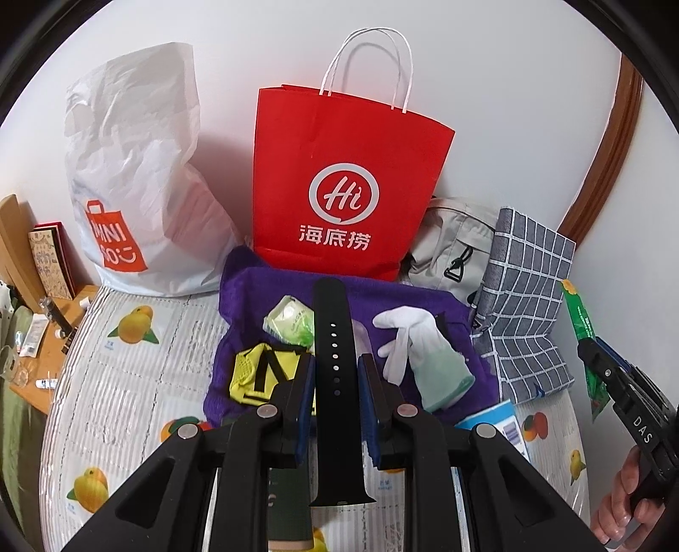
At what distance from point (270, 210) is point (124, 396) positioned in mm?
305

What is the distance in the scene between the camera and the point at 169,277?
11.24 inches

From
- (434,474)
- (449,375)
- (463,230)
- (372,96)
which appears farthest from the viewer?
(463,230)

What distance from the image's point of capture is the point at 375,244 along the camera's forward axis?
0.36 metres

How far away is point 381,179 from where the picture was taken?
0.941ft

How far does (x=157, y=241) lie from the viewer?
22.7 cm

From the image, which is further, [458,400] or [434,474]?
[458,400]

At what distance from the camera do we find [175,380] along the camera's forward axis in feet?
0.84

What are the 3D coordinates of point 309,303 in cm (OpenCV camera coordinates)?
(-3.6, 1.3, 36.6)

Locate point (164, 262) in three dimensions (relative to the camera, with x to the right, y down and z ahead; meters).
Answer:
(-0.200, -0.038, 0.256)

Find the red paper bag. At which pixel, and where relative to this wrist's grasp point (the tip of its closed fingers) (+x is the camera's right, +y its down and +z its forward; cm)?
[343,187], offset (1.1, -16.3, 16.3)

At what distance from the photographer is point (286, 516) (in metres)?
0.15

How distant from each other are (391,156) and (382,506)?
0.39 m

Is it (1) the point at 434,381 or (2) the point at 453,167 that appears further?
(2) the point at 453,167

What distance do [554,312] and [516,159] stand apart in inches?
12.62

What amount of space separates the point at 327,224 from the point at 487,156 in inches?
13.22

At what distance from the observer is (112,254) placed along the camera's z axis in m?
0.23

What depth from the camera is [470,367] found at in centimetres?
31.8
